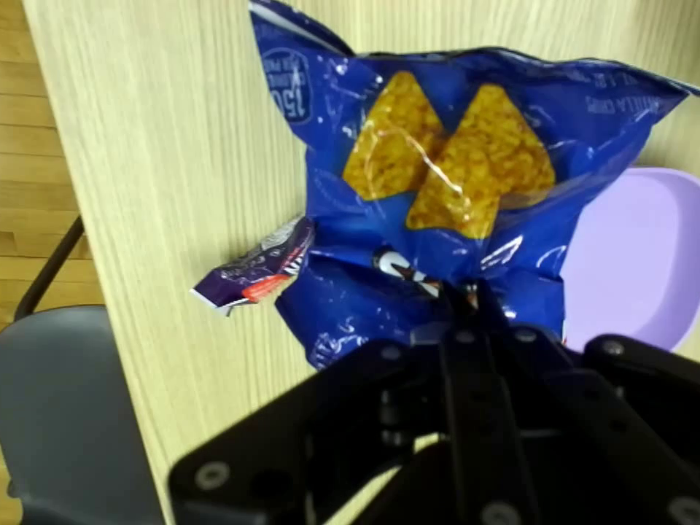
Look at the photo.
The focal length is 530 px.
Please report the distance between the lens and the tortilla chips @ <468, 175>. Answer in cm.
13.4 cm.
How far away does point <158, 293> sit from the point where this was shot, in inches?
Close to 16.1 in.
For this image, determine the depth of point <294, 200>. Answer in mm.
Approximately 376 mm.
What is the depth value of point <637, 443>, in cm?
I'd estimate 8.4 cm.
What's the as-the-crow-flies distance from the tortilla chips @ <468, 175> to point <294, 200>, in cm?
roughly 25.2 cm
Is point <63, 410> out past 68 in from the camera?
No.
